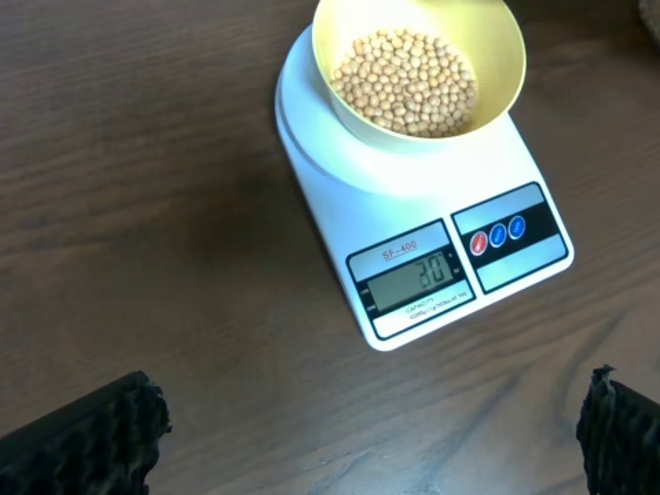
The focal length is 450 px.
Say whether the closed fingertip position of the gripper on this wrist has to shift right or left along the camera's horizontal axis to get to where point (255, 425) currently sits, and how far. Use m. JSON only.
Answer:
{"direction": "left", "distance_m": 0.052}

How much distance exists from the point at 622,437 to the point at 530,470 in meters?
0.219

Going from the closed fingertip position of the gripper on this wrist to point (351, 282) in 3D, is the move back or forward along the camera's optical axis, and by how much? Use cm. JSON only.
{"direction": "forward", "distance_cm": 17.2}

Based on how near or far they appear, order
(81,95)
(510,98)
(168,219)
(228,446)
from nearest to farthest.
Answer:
(510,98) < (228,446) < (168,219) < (81,95)

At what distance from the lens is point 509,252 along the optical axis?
27.7cm

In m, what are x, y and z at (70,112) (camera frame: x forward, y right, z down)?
(0.313, -0.170, -0.090)

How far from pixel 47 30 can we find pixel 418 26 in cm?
25.6

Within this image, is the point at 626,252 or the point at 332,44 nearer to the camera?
the point at 332,44

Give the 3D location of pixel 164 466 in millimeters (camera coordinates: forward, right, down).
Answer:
(259, -92, 123)

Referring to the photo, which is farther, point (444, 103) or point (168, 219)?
point (168, 219)

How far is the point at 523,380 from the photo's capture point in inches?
10.80

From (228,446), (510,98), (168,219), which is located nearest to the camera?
(510,98)

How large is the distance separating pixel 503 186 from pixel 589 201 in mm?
78

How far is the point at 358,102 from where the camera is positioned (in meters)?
0.265

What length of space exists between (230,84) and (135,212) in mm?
109

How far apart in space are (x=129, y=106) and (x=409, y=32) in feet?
0.634

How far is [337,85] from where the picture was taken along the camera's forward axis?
0.267 metres

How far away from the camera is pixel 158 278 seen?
286 millimetres

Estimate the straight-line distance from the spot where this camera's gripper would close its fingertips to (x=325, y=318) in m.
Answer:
0.188

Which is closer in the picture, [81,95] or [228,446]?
[228,446]

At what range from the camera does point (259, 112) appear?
31.7cm

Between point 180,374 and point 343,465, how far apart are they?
0.357ft

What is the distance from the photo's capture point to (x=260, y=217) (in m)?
0.297

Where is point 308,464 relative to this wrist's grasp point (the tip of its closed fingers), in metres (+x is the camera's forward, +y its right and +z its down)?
(0.166, -0.021, 0.092)

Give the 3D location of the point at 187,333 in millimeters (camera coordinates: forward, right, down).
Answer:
(278, -84, 52)

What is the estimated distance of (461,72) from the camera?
28.0 centimetres

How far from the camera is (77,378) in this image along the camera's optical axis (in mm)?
270
